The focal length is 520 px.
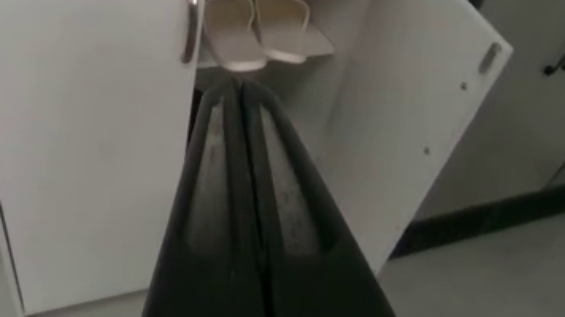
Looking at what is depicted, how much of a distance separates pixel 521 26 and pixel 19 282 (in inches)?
33.88

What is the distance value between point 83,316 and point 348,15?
747mm

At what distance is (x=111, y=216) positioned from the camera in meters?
0.740

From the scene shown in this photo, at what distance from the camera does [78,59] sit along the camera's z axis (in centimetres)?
52.6

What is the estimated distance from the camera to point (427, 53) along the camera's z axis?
0.658 metres

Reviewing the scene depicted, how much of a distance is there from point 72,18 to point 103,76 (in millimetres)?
85

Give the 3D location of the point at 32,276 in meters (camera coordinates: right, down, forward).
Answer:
(-0.379, 0.181, 0.753)

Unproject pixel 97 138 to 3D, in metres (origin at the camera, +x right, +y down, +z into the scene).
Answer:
(-0.230, -0.024, 0.618)

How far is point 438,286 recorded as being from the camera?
4.413 ft

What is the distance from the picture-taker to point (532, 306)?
139.3 cm

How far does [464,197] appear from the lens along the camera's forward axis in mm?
1235

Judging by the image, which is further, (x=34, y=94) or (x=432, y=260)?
(x=432, y=260)

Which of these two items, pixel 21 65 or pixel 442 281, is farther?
pixel 442 281

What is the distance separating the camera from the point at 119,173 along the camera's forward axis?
68.3cm

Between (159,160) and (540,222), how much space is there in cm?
123.5

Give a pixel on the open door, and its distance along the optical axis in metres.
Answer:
[491, 57], 0.584 metres

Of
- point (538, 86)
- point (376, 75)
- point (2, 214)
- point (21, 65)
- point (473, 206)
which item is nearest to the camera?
point (21, 65)

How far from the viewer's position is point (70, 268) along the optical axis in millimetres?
782
